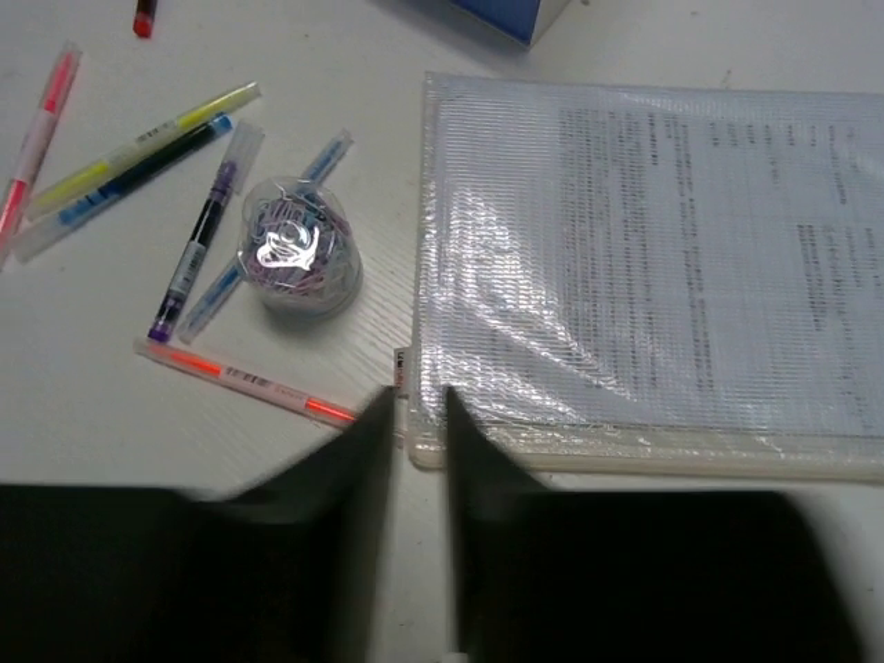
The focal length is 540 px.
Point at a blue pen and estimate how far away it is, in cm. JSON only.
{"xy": [53, 227], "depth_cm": 30.1}
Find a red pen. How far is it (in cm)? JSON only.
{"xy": [142, 26], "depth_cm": 34.4}
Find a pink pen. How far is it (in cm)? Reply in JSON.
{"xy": [35, 145], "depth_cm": 31.6}
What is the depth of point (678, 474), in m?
0.275
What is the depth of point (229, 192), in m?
0.316
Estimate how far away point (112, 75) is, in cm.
33.9
